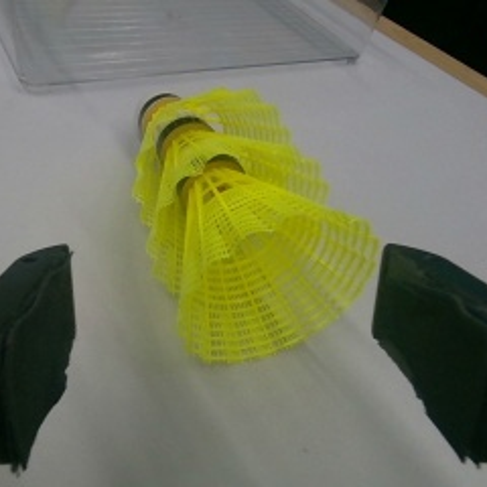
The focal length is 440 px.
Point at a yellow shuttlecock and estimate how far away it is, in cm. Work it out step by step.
Location: (281, 254)
Edges: (277, 351), (280, 188)
Apparent size = √((280 - 277)² + (351 - 188)²) = 163 px
True size ≈ 5.7 cm
Depth = focal length × true size / apparent size = 440 × 5.7 / 163 = 15.4 cm
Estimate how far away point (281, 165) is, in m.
0.165
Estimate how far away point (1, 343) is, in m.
0.061
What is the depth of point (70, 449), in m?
0.124
